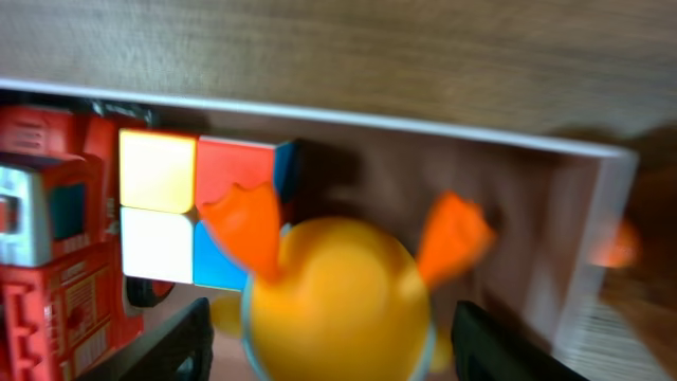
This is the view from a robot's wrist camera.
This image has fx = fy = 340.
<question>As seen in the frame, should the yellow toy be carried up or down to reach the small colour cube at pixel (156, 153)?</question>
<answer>up</answer>
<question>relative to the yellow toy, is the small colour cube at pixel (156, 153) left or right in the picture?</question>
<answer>left</answer>
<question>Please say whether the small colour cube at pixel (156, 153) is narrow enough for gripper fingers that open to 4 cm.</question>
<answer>yes</answer>
